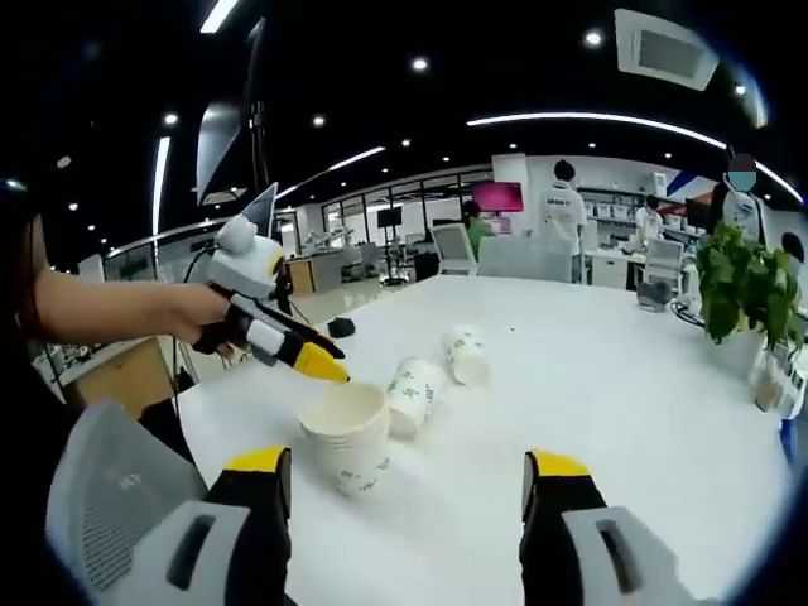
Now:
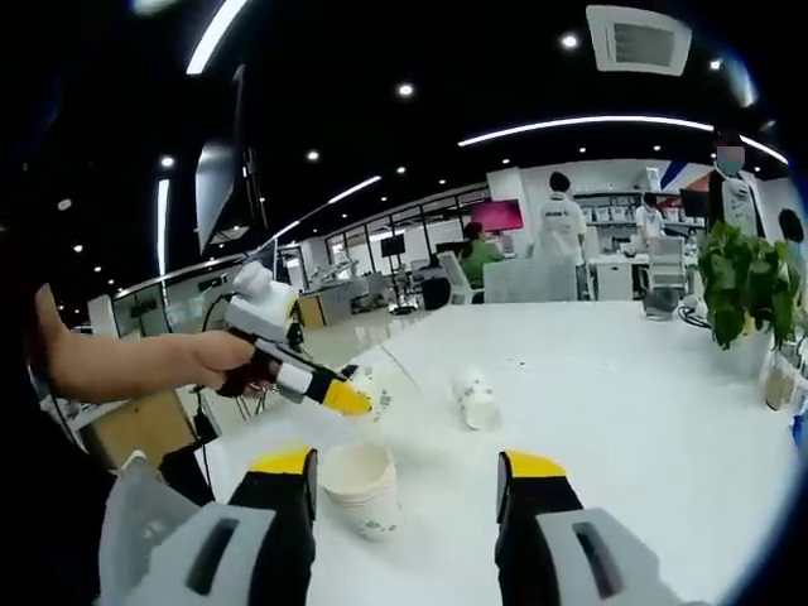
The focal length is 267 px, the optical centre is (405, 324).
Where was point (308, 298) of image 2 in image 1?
[300, 263]
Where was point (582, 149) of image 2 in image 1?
[592, 144]
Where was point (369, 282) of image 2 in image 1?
[362, 251]
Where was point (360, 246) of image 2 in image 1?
[356, 216]
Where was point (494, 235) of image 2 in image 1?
[492, 215]
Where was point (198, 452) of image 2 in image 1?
[174, 398]
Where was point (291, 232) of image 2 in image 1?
[288, 197]
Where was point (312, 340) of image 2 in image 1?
[300, 304]
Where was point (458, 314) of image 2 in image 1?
[451, 282]
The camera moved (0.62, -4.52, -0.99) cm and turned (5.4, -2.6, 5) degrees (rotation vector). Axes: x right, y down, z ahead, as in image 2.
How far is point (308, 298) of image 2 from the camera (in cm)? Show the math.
Same point in image 1: (300, 263)
Lens distortion: small
Corrected for the turn = (300, 263) rotated by (-5.4, 2.6, -5) degrees = (312, 298)
Shift in x = 312 - 308 = 4 px, too small to triangulate
Depth ≈ 497.4 cm
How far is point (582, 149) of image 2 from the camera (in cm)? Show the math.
Same point in image 1: (592, 144)
Lens distortion: too large to triangulate
Depth ≈ 315.1 cm
